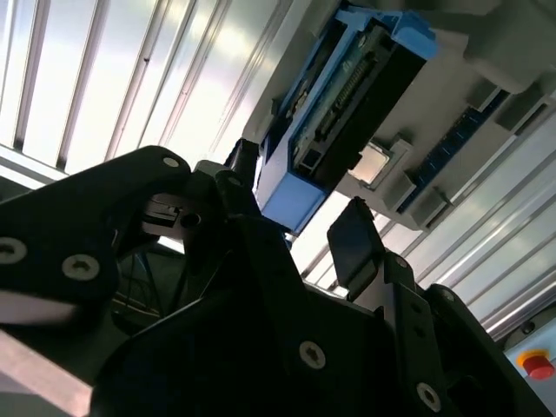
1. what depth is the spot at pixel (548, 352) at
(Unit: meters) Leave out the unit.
0.405
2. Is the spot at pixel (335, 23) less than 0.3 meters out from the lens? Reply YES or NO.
YES
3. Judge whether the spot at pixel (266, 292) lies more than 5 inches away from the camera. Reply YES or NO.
NO
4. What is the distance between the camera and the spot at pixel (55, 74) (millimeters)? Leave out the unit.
289
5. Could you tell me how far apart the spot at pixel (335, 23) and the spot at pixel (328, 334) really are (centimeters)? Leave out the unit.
22.8
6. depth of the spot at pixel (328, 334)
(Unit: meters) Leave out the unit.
0.070
